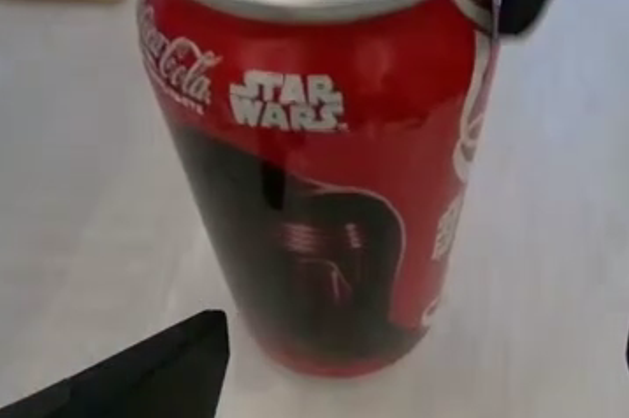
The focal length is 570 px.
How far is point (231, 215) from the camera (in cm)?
11.4
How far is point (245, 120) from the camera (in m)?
0.092
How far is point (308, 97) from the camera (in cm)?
8.8
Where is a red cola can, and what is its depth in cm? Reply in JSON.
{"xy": [318, 23], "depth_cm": 8.4}
